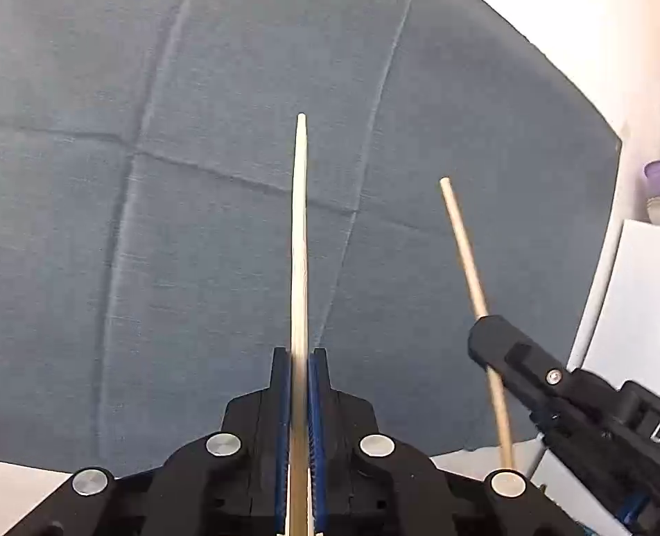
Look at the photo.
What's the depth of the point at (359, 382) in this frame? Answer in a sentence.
The depth is 46 centimeters.
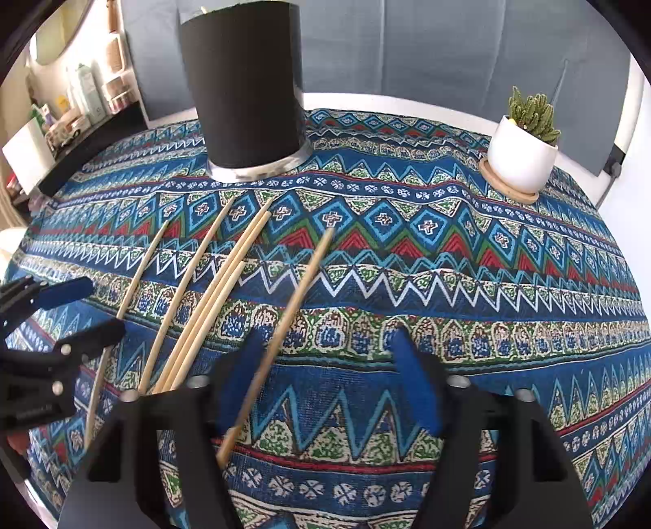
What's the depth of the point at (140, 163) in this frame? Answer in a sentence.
The depth is 27 centimeters.
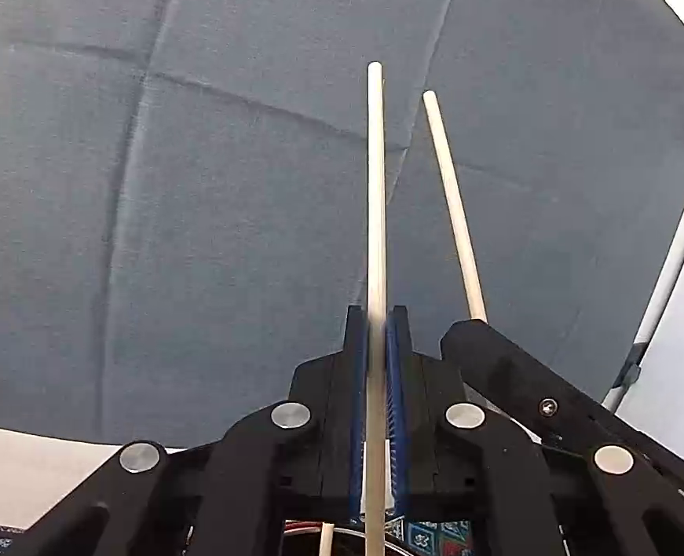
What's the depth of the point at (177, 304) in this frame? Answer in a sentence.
The depth is 34 centimeters.
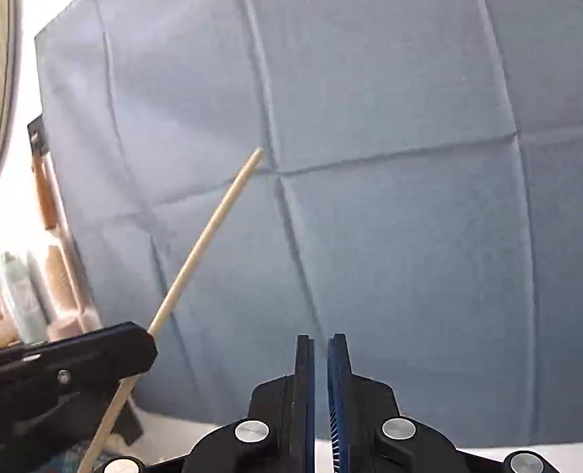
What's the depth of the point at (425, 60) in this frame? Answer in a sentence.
The depth is 29 centimeters.
